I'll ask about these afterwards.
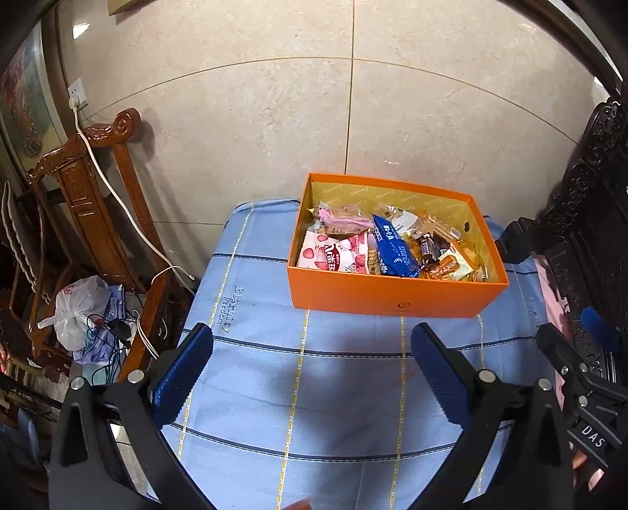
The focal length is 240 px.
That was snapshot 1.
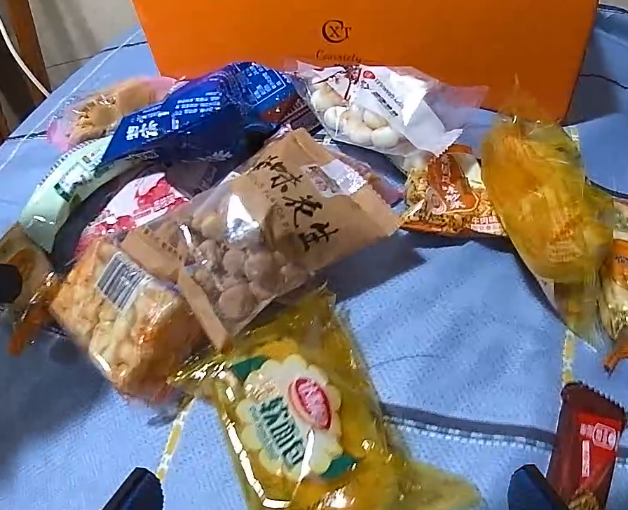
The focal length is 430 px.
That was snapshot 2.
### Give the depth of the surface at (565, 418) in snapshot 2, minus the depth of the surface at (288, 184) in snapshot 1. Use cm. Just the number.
-35.1

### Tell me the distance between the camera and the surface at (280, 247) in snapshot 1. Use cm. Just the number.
46.7

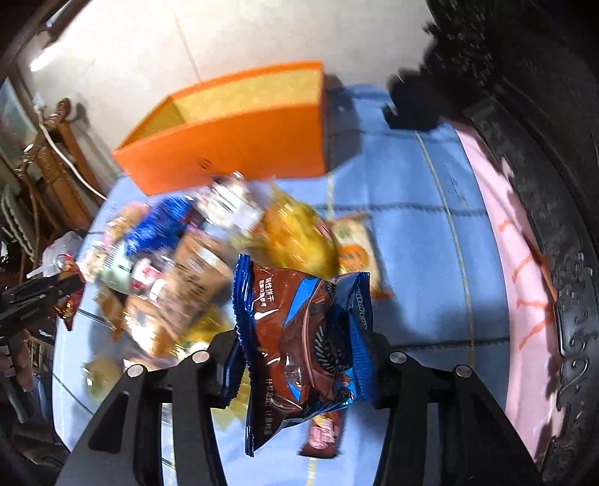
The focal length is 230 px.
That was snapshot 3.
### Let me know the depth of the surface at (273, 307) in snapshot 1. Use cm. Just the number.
38.7

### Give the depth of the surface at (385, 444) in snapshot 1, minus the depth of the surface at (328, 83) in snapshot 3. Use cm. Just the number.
-11.8

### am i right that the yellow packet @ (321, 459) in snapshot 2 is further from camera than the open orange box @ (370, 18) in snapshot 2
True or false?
False.

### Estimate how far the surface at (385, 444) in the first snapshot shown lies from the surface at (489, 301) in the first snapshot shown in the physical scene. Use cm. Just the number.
26.3

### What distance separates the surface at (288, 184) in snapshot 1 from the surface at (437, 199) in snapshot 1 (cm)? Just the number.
30.8

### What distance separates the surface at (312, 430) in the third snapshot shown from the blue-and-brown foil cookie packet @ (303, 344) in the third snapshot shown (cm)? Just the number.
13.6

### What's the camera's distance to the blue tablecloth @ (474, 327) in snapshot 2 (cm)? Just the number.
18.0

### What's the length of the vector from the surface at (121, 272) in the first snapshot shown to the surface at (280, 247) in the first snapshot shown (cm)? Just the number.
56.8

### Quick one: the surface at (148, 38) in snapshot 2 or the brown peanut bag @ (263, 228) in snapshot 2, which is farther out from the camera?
surface at (148, 38) in snapshot 2

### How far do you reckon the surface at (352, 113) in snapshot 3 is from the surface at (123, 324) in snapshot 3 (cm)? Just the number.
50.9

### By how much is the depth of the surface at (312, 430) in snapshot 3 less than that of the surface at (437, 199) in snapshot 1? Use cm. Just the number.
26.5

